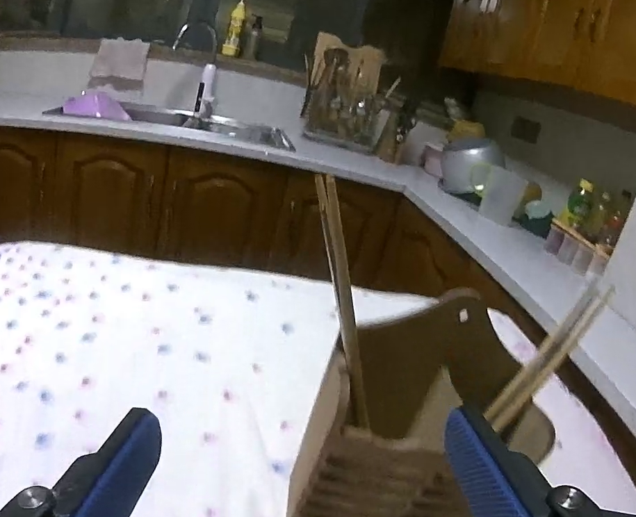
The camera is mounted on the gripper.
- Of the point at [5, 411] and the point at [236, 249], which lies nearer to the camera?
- the point at [5, 411]
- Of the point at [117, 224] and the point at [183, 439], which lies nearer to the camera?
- the point at [183, 439]
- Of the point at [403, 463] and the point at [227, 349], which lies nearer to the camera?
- the point at [403, 463]
